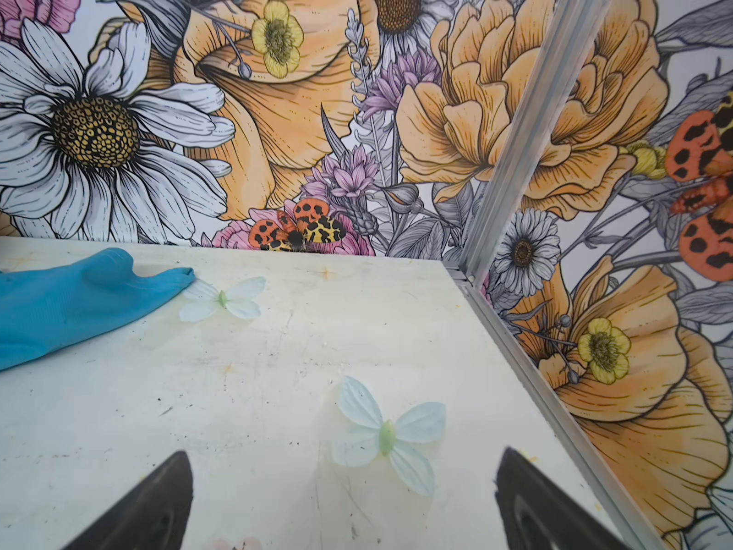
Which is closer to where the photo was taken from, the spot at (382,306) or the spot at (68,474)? The spot at (68,474).
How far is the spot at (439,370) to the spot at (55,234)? 563 millimeters.
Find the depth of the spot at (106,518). 61 millimeters.
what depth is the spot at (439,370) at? 336 millimeters.
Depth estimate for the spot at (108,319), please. 283 millimeters.
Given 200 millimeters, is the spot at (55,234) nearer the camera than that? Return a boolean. False
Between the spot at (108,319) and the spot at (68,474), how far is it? 135 millimeters.
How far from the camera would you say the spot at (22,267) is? 340 millimeters.
